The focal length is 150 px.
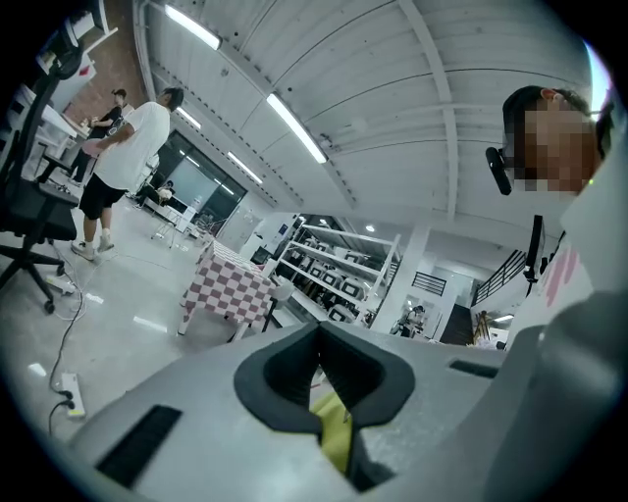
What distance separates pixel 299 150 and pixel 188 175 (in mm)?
4007

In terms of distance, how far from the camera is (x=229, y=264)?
3.577 feet

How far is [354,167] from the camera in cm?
238.1

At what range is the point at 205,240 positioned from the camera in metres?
4.284

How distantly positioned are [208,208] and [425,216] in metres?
5.953

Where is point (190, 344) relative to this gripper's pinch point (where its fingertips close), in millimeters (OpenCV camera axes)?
(-1046, 743, 790)

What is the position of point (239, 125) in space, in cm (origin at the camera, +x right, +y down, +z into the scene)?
(-172.0, -285.5, 260.5)

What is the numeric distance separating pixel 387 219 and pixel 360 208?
0.725 m

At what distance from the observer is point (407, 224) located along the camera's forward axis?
7.893 ft

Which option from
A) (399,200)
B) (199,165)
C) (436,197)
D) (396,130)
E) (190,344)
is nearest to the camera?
(190,344)

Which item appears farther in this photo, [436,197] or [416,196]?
[416,196]

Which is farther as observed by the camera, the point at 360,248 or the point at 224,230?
the point at 224,230

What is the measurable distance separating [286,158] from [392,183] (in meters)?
2.387

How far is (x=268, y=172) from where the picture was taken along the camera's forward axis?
382.0 cm

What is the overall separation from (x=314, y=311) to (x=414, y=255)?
176.4 cm

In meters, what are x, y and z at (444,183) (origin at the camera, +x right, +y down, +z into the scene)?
(1.843, -0.946, 1.620)

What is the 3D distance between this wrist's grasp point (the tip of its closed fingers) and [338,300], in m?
3.538

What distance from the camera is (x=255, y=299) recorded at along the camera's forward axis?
1271 millimetres

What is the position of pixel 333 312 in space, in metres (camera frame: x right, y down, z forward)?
(0.261, 0.895, 2.020)

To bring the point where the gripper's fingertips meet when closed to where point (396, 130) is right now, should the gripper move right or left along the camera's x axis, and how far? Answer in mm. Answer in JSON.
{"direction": "right", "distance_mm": 1006}

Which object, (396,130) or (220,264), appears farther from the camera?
(396,130)

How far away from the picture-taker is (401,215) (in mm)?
2524

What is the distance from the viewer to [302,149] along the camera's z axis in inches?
102.18

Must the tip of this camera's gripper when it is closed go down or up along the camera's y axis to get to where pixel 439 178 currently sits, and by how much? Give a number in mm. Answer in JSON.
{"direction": "up", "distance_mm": 1057}

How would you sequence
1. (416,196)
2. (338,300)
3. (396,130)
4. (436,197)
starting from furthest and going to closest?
1. (338,300)
2. (416,196)
3. (436,197)
4. (396,130)

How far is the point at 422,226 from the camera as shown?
2171 millimetres

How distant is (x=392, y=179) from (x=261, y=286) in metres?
2.483
